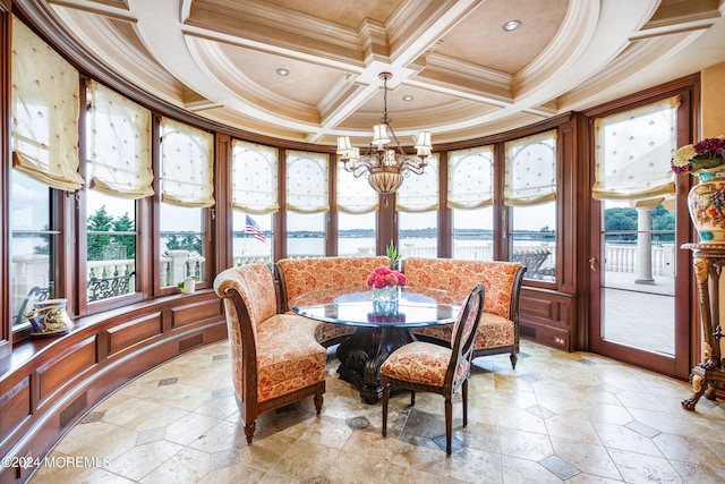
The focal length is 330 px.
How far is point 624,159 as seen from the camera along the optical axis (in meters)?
3.33

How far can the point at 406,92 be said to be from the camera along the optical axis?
3.75 metres

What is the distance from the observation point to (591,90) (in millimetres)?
3311

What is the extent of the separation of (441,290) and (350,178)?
7.79 ft

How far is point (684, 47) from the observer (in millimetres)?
2420

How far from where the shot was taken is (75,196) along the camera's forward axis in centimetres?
255

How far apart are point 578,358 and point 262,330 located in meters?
3.22

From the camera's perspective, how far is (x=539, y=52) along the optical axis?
9.59ft

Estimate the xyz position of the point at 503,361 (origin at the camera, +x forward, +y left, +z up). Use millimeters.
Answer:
(3420, -1468, -1238)

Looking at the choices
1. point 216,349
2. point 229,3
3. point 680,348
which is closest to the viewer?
point 229,3

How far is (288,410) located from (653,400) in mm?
2827

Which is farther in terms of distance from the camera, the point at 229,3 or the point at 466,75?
the point at 466,75

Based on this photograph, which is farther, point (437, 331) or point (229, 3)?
point (437, 331)

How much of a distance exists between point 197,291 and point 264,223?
1.33 m

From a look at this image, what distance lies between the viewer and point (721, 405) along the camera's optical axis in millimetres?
2484

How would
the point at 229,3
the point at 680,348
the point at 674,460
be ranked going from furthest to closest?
the point at 680,348 → the point at 229,3 → the point at 674,460

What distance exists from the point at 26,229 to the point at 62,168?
1.53 ft

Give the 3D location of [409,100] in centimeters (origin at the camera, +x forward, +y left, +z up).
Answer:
(399, -57, 172)

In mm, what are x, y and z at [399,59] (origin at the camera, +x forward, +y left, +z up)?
(2627, -294, 1458)

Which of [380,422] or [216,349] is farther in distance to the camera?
[216,349]

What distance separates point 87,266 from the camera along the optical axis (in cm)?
272

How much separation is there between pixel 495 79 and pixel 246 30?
7.93 feet

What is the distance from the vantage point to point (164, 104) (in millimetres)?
3387
